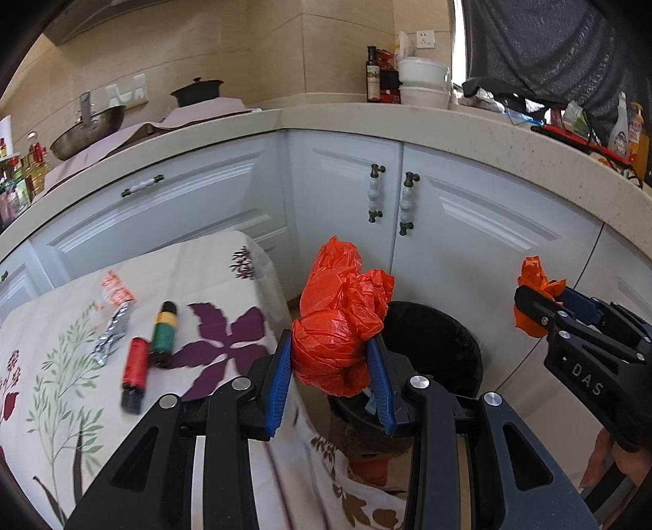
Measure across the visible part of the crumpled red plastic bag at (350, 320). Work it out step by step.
True span: about 4.0 cm
Edges: (299, 307), (382, 328)
Span in pixels = sqrt((382 - 299)^2 + (328 - 307)^2) = 86 px
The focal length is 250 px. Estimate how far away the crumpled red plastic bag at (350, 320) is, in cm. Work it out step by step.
Depth = focal length * true span / span in pixels = 250 * 4.0 / 86 = 11.6 cm
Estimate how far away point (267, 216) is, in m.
0.744
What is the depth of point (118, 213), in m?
0.444
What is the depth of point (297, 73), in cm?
62.4
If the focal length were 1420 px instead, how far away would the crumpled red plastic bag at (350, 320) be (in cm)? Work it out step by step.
Depth = focal length * true span / span in pixels = 1420 * 4.0 / 86 = 66.0 cm
